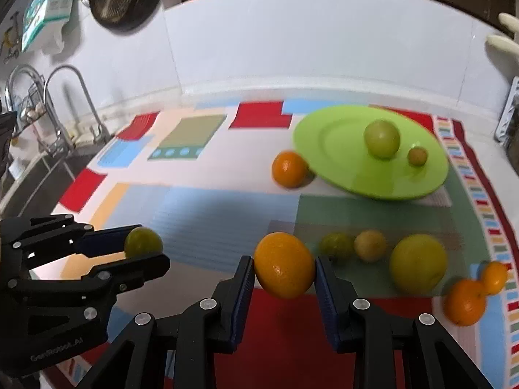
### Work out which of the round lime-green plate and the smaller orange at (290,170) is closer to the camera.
The smaller orange

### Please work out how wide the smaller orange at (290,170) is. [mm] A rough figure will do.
38mm

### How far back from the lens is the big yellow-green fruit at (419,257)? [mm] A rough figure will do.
138mm

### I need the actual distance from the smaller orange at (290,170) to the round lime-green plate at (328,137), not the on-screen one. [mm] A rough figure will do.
116mm

